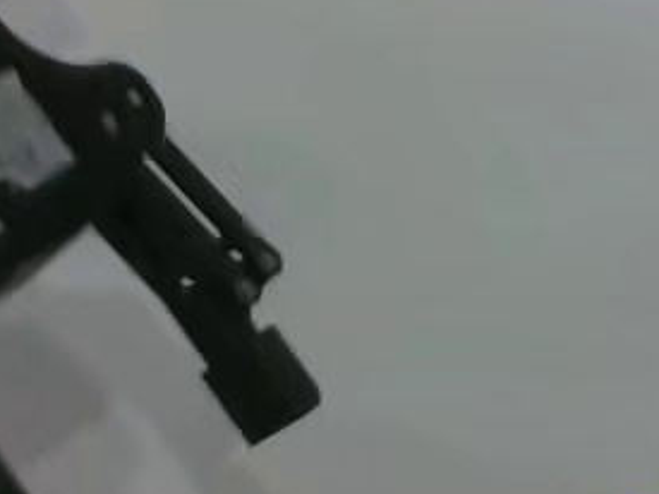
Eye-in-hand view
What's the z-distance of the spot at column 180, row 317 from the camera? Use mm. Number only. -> 292
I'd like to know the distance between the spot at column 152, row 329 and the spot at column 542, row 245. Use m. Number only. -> 0.144
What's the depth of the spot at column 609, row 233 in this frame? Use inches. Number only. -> 19.1
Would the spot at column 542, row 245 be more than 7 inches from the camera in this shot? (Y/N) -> Y
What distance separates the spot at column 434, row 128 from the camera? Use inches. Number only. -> 19.3
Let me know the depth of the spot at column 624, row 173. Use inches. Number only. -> 20.2
